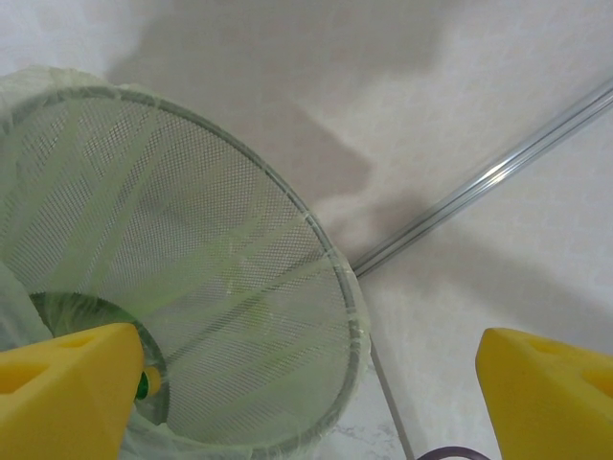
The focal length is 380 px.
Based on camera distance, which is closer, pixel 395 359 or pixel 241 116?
pixel 241 116

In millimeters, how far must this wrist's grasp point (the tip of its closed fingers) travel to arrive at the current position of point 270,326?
274

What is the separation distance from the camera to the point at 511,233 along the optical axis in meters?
0.75

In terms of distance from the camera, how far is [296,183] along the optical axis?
69.0 cm

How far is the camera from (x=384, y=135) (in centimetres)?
64.8

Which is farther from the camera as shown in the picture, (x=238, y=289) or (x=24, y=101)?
(x=238, y=289)

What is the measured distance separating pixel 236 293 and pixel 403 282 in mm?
588

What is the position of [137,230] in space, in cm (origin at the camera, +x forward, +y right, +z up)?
(37.7, -16.9, -0.2)

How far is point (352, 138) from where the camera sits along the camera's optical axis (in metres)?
0.64

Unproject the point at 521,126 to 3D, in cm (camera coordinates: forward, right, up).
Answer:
(71.5, 41.6, 19.7)

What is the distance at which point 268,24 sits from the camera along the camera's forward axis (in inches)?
17.91

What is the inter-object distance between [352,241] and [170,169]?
2.006 feet

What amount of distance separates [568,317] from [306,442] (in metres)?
0.64

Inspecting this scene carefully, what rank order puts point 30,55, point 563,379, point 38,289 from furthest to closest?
point 30,55 → point 38,289 → point 563,379

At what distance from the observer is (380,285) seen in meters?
0.94

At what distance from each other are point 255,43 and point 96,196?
280mm

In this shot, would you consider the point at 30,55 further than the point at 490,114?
No

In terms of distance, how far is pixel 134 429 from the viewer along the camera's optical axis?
14.1cm

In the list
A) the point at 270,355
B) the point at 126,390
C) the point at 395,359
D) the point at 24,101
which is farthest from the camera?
the point at 395,359

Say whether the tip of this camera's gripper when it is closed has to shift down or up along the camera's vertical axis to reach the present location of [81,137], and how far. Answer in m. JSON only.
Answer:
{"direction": "up", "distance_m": 0.092}

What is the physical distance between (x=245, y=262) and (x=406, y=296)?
1.926 ft

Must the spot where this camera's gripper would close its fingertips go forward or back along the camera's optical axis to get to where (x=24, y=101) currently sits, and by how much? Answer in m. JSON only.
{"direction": "forward", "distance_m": 0.096}

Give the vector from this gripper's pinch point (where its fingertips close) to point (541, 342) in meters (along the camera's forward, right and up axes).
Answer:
(-0.014, 0.051, 0.005)

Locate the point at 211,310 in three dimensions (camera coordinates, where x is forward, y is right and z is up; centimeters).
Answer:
(41.2, -10.3, -9.1)

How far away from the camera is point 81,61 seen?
0.44 metres

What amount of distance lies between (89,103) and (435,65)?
19.27 inches

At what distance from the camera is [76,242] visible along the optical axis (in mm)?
354
